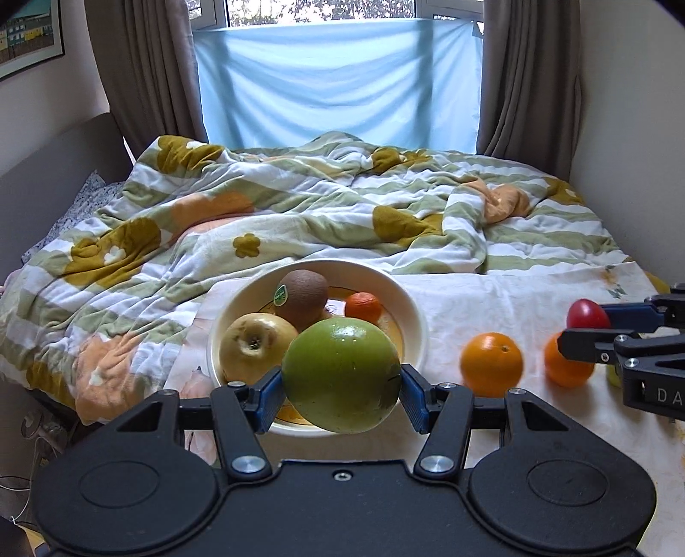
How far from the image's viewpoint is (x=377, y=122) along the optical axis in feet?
4.258

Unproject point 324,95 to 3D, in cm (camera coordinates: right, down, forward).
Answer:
(-8.4, -91.3, 122.2)

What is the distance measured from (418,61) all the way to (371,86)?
0.802ft

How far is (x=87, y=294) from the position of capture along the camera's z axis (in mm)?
623

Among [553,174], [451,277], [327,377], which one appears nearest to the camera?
[327,377]

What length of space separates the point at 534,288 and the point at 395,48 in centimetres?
127.3

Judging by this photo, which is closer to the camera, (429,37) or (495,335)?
(495,335)

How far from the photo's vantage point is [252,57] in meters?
1.081

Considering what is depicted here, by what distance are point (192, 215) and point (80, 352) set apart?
465mm

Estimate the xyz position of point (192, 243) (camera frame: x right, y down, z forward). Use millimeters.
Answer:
(-369, -137, 713)

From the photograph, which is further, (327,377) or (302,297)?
(302,297)

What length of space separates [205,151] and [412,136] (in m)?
0.939

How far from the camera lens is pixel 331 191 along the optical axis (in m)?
0.841

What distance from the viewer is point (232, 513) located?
0.153ft

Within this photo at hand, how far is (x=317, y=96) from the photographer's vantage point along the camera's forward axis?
122.6 centimetres

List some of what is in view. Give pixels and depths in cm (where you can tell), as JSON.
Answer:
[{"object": "green apple", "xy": [341, 373], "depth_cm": 11.7}, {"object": "blue sheet", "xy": [338, 82], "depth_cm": 117.6}, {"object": "green fruit", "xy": [613, 377]}]

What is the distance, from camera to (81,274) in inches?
25.08

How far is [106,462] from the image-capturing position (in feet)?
0.166
